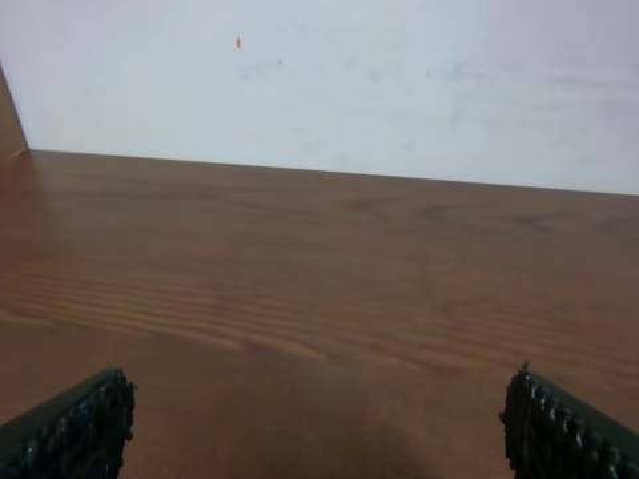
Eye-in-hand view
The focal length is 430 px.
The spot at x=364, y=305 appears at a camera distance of 14.6 in.
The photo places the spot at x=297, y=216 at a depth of 19.9 in.
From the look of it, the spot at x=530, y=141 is 22.0 in from the camera.
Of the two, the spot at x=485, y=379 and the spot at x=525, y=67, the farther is the spot at x=525, y=67.
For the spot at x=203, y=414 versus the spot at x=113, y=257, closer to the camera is the spot at x=203, y=414.
